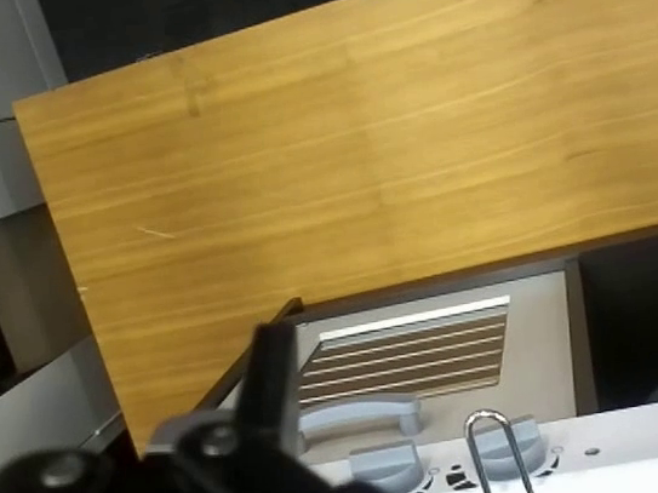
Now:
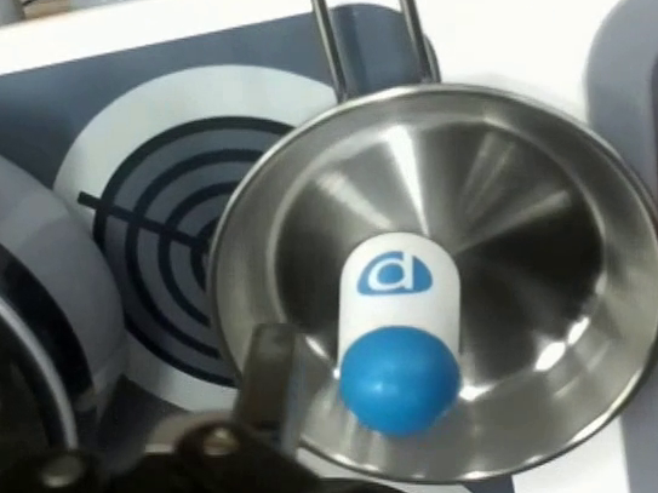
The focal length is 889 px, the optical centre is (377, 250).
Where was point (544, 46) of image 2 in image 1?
out of view
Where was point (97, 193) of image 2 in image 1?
out of view
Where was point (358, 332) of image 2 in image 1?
out of view
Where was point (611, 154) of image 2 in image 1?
out of view
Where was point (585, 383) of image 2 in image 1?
out of view
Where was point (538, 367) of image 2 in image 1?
out of view
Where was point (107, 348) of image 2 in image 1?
out of view
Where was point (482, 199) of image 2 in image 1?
out of view
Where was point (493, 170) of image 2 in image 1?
out of view
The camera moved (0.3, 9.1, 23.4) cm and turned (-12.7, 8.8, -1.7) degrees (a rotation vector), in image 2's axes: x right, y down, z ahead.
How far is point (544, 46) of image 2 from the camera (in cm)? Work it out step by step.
Match in image 1: out of view, so can't triangulate
Estimated depth ≈ 22.6 cm
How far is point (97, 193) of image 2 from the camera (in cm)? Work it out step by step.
Match in image 1: out of view, so can't triangulate
Estimated depth ≈ 25.0 cm
